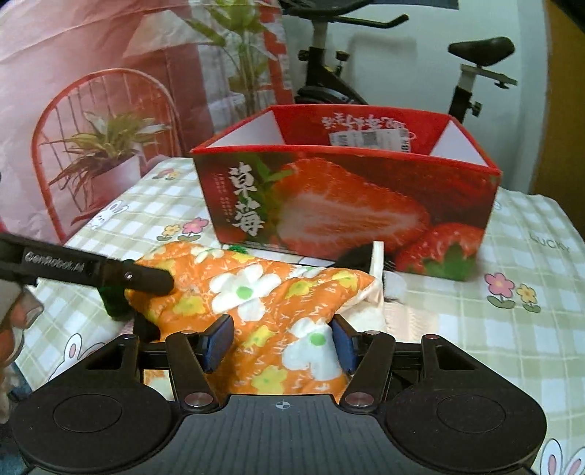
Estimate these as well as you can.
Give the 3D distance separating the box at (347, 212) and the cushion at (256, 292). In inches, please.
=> approximately 5.0 inches
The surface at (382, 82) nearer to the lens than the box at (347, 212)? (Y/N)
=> N
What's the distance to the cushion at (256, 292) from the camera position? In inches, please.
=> approximately 6.8 inches
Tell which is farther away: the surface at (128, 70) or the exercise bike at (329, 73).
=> the exercise bike at (329, 73)
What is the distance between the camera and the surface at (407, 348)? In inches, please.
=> approximately 3.3 inches
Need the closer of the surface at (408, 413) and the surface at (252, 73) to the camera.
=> the surface at (408, 413)
